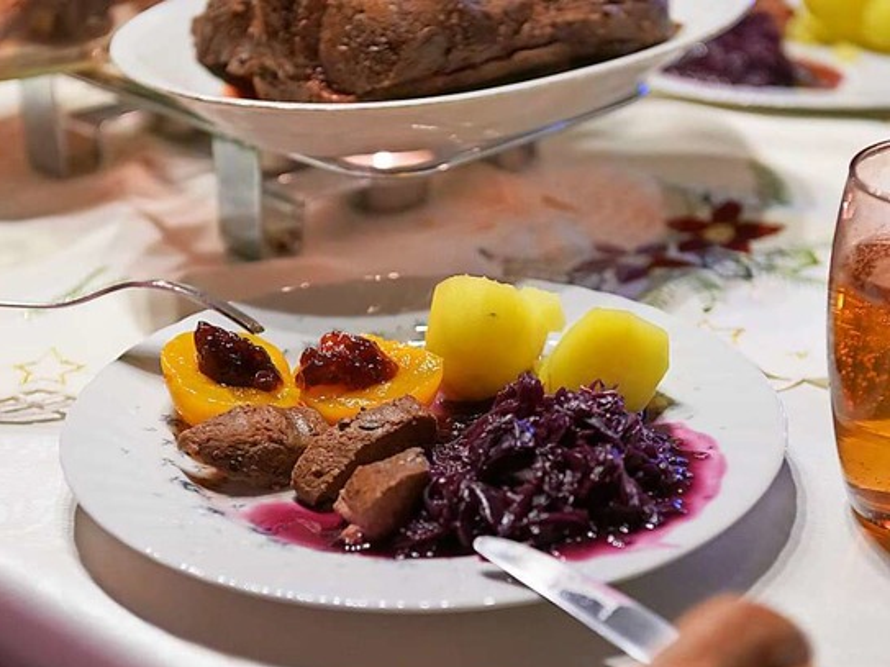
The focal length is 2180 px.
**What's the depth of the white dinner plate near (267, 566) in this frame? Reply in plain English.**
Along the camera's viewing axis, the white dinner plate near (267, 566) is 733 mm out.

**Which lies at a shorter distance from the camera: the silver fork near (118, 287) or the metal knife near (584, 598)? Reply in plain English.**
In the depth comparison of the silver fork near (118, 287) and the metal knife near (584, 598), the closer one is the metal knife.

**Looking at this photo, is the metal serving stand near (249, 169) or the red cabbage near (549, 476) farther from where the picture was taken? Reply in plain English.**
Comparing the metal serving stand near (249, 169) with the red cabbage near (549, 476), the object at greater depth is the metal serving stand.

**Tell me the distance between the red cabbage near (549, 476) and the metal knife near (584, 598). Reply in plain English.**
A straight line from the red cabbage near (549, 476) to the metal knife near (584, 598) would be 65 mm long.

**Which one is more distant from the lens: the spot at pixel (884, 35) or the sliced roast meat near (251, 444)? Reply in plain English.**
Of the spot at pixel (884, 35) and the sliced roast meat near (251, 444), the camera is farther from the spot at pixel (884, 35).

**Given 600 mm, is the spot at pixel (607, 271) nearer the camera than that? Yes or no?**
No.

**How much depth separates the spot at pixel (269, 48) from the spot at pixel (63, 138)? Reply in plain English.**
How much farther the spot at pixel (63, 138) is than the spot at pixel (269, 48) from the camera: 196 mm.

